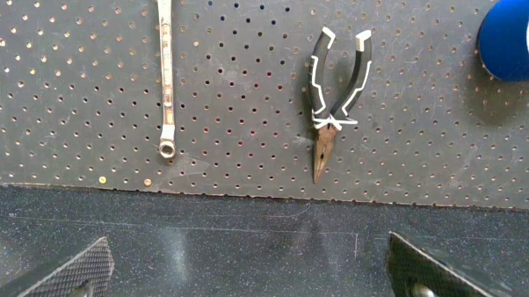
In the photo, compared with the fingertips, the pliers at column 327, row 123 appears higher.
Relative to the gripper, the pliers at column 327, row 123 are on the right.
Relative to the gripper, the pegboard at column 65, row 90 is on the left.
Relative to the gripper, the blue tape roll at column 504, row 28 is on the right.
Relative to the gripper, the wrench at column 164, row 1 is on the left.
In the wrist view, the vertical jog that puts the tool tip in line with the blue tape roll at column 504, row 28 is 2.2 in up.
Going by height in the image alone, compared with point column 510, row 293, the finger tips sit higher.
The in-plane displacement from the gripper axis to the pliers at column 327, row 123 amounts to 2.8 in right and 1.3 in down.
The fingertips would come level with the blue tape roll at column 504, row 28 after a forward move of 9.2 in.
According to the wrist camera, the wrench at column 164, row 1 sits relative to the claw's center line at 3.0 in up.
